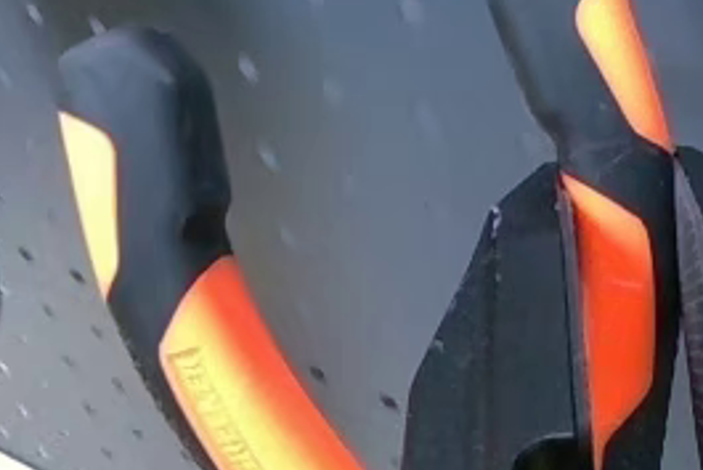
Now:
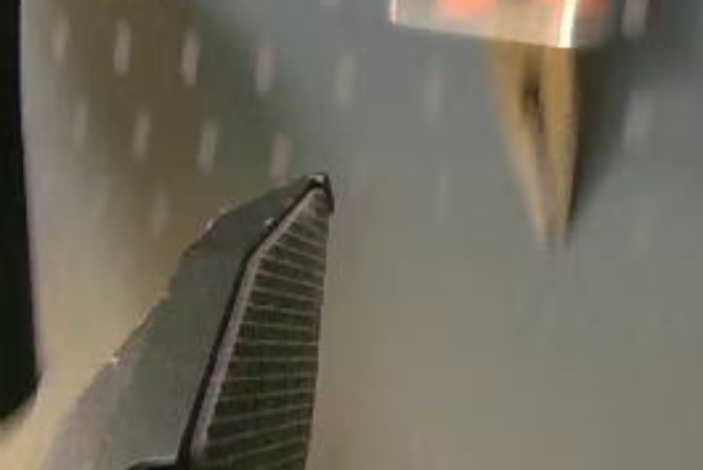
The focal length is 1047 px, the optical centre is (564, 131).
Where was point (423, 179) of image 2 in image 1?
[403, 89]
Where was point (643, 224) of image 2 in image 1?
hidden
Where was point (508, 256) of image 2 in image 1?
[497, 174]
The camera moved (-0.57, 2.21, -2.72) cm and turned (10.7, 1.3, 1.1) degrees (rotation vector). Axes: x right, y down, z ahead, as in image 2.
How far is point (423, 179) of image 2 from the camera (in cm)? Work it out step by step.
Same point in image 1: (403, 89)
Lens distortion: small
Without the rotation = (403, 89) rotated by (-10.7, -1.3, -1.1) degrees = (378, 289)
Shift in y = 289 - 179 = 110 px
Pixels from centre = 289 - 131 = 158 px
Depth = (focal length * move down - pixels from centre * move ahead) / shift = (1047 * 2.21 - 158 * (-2.72)) / 110 = (2313.87 - (-429.76)) / 110 = 2743.63 / 110 = 24.9 cm
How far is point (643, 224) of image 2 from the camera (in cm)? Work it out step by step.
Same point in image 1: hidden, so can't triangulate
Estimated depth: about 23.4 cm
